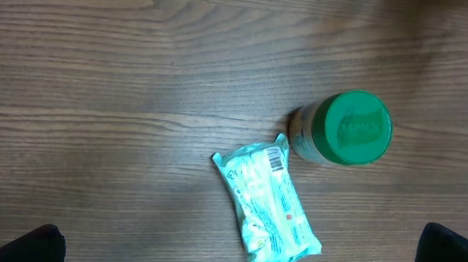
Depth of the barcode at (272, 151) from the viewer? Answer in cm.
It's 32.0 centimeters away.
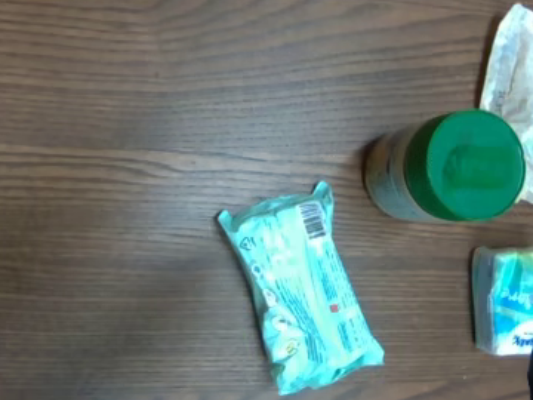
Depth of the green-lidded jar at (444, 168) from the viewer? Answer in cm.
It's 27.5 centimeters away.
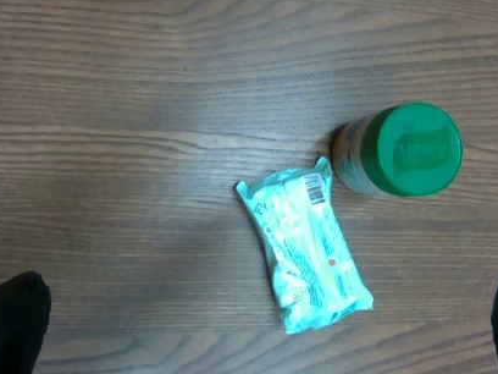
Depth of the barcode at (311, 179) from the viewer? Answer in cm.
It's 32.0 centimeters away.
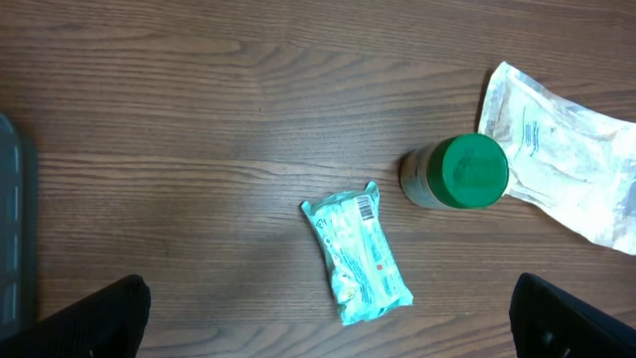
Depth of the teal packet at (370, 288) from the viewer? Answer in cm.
It's 30.9 centimeters away.
